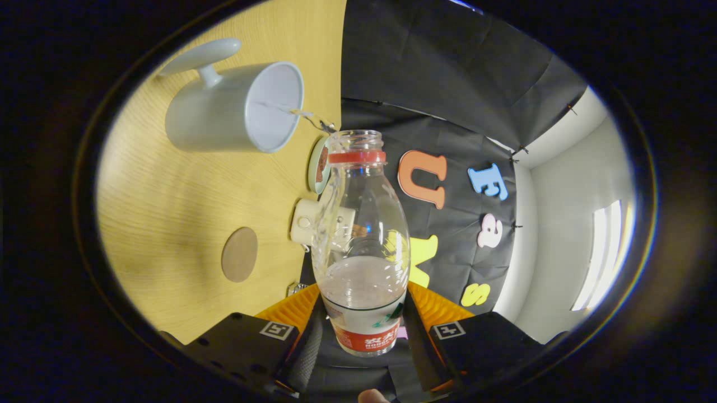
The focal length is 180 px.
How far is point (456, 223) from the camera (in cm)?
97.5
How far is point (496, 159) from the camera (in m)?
1.190
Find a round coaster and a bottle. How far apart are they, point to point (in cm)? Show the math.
Round coaster: pixel (242, 242), depth ≈ 25.9 cm
Bottle: pixel (359, 239), depth ≈ 8.9 cm
Offset across the image ≈ 21.1 cm
Depth offset = 25.9 - 8.9 = 17.0 cm
Distance = sqrt(offset across the image^2 + depth offset^2) = sqrt(21.1^2 + 17.0^2) = 27.1 cm
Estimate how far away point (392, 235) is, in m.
0.092
